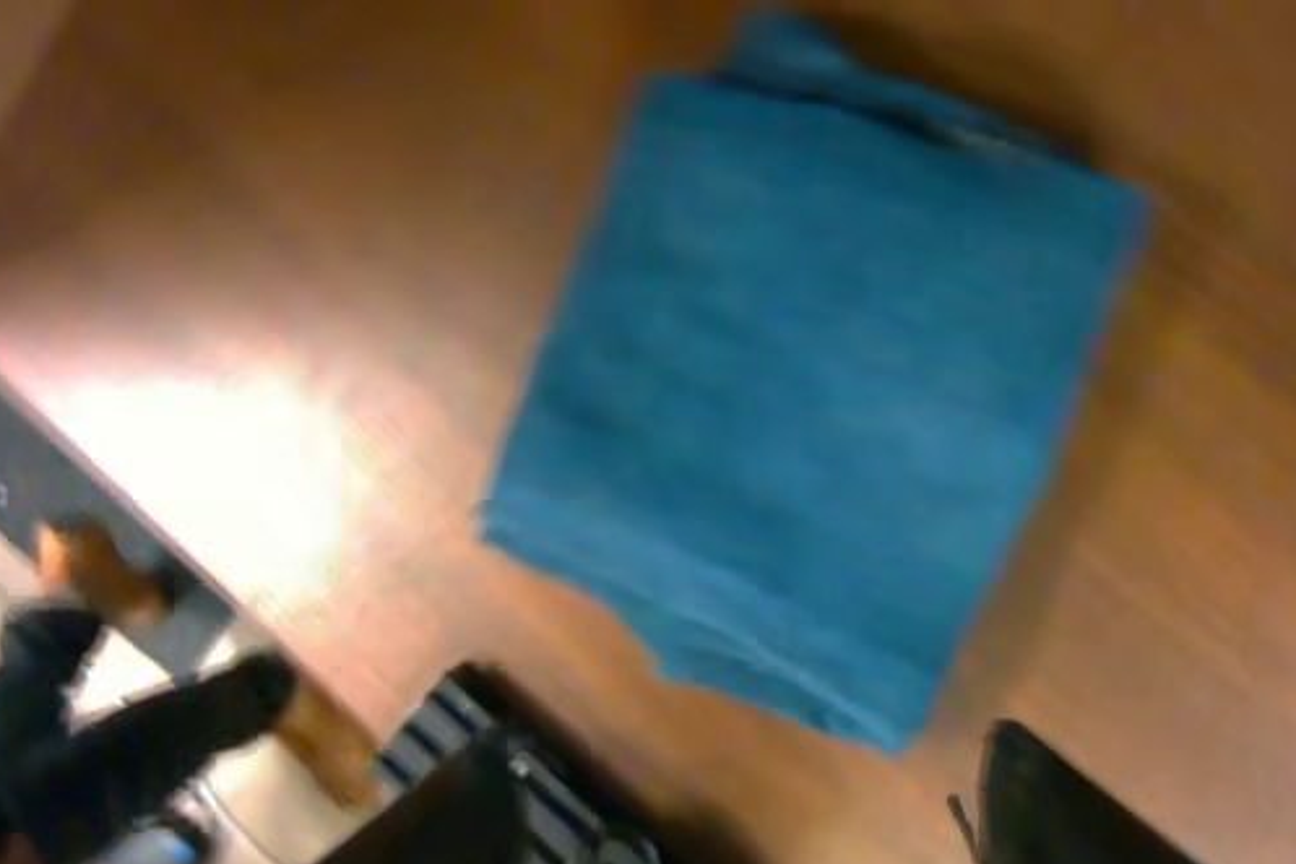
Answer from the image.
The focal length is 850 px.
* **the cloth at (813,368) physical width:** 19.0 cm
